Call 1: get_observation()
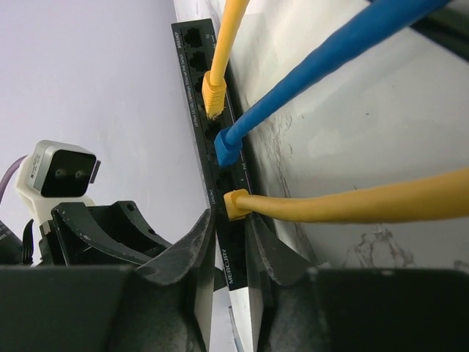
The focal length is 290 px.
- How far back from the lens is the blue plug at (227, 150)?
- 13.7 centimetres.
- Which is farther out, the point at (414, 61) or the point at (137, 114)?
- The point at (137, 114).
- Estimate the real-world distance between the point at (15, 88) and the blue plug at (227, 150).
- 44.1 centimetres.
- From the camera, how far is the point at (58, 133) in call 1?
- 45.2 centimetres.
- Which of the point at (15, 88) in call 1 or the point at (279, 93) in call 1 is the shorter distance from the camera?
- The point at (279, 93) in call 1.
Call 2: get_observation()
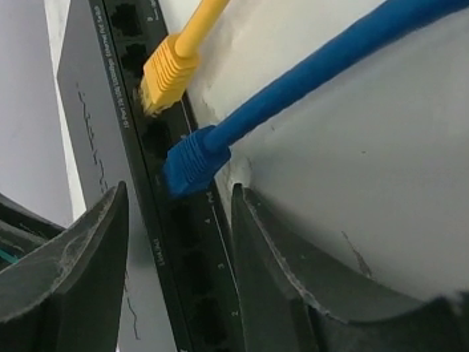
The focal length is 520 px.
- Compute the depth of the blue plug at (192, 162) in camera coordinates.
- 14.0 centimetres.
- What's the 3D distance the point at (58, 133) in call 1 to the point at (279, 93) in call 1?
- 47.4 centimetres.
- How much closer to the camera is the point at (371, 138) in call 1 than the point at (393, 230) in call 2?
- 3.5 centimetres.
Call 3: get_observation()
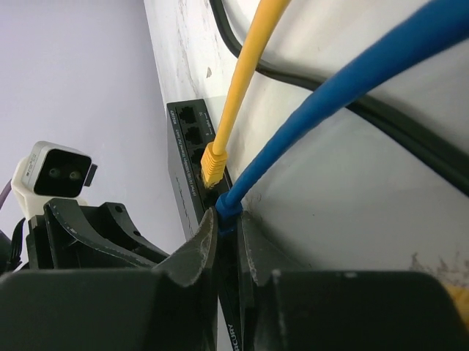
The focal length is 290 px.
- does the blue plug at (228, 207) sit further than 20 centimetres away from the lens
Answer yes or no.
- No.
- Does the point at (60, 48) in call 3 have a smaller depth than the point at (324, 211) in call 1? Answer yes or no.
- No.
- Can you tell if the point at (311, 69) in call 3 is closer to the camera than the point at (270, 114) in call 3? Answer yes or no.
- Yes.
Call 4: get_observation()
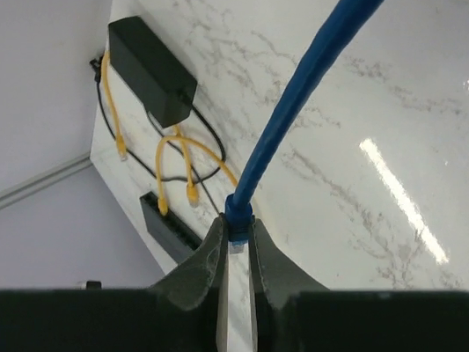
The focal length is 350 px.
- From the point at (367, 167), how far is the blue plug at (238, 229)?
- 13.7 centimetres.
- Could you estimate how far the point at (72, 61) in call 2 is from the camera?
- 21.7 centimetres.
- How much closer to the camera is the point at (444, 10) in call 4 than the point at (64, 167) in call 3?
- 8.4 centimetres.
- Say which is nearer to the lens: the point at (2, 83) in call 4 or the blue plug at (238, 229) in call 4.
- The blue plug at (238, 229) in call 4.
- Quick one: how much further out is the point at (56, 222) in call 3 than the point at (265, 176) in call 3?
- 8.8 centimetres.
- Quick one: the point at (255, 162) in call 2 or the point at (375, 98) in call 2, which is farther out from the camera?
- The point at (255, 162) in call 2.
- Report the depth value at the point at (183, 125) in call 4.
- 40.8 centimetres.
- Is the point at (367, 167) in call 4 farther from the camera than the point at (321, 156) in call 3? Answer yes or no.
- Yes.
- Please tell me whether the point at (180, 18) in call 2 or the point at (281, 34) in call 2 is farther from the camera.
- The point at (180, 18) in call 2.
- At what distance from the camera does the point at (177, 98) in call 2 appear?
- 15.9 centimetres.
